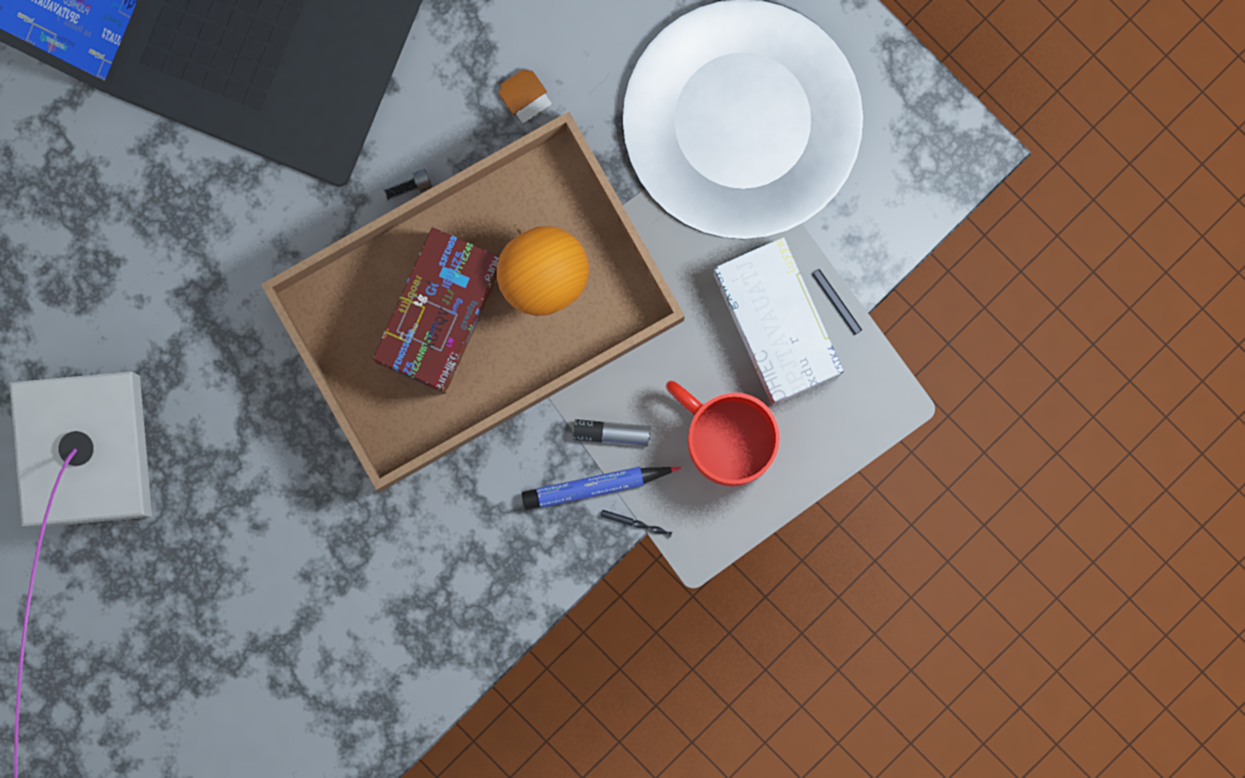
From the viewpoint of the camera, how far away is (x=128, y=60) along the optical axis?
4271mm

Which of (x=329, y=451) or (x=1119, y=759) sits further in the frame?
(x=1119, y=759)

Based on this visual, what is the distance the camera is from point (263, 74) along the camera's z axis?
14.006 ft

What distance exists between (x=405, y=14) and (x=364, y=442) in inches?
14.64

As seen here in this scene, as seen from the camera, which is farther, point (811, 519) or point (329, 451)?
point (811, 519)

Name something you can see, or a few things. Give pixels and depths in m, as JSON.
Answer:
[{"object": "marker", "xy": [592, 486], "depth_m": 4.246}, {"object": "mug", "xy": [729, 436], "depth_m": 4.261}]

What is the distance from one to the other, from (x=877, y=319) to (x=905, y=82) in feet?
3.131

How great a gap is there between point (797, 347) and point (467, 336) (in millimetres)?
280

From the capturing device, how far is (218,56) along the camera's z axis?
4270 millimetres

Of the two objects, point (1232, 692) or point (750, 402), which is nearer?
point (750, 402)

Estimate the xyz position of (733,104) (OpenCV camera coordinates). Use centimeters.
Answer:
(9.6, -24.6, 427.5)

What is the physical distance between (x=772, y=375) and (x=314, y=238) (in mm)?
419

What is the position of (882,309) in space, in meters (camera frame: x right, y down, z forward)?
(0.274, -0.084, 5.216)

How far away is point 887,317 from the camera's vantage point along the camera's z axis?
5215 mm

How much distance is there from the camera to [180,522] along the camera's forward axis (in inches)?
167.88

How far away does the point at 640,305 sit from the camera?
4.268 m

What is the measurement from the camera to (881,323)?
521.5 centimetres

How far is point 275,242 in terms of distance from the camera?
14.026ft
